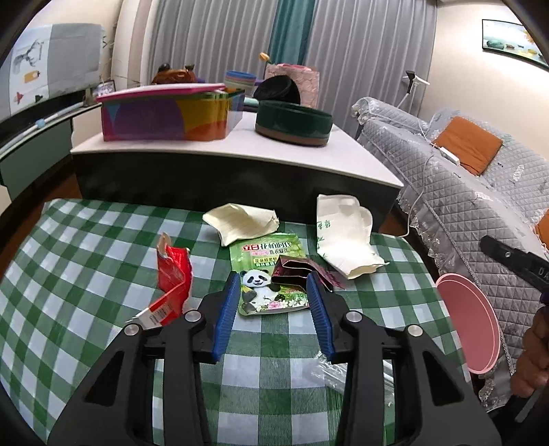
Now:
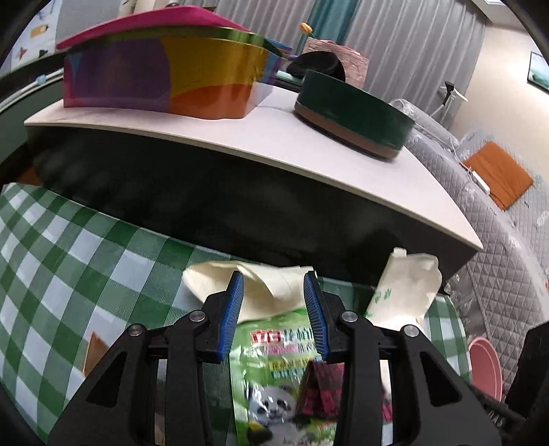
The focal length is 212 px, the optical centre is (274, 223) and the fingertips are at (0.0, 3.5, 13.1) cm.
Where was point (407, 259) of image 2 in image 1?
[330, 198]
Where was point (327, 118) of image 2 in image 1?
[277, 131]
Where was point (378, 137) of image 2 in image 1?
[312, 134]
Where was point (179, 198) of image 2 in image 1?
[196, 184]
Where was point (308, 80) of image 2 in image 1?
[262, 110]
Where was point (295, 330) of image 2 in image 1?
[268, 244]
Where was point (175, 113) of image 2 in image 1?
[186, 140]
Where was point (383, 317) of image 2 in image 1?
[332, 242]
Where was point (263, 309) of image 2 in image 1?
[249, 232]
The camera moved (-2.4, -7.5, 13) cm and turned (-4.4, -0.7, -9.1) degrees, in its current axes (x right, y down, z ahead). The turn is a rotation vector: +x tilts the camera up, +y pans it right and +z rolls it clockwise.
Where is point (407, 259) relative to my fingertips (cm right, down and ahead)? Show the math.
Same point in image 1: (330, 198)
Lens distortion: too large to triangulate
Depth by eye ≈ 15.7 cm
Right of the camera ≈ 11.6 cm
Down from the camera ≈ 3.2 cm
Offset = (right, down, depth) - fingertips = (11.6, 3.2, 15.7) - (0.0, 3.5, 13.1) = (11.6, -0.3, 2.6) cm
Would the fingertips close on that exact spot? no
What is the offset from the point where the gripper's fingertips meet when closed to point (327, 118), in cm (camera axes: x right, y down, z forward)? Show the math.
Same point in image 1: (277, 131)
Lens distortion: too large to triangulate
Depth by eye ≈ 18.1 cm
Right of the camera ≈ 5.1 cm
Down from the camera ≈ -10.2 cm
Offset = (right, down, depth) - fingertips = (5.1, -10.2, 18.1) - (0.0, 3.5, 13.1) = (5.1, -13.7, 5.0) cm
Would the fingertips close on that exact spot? no
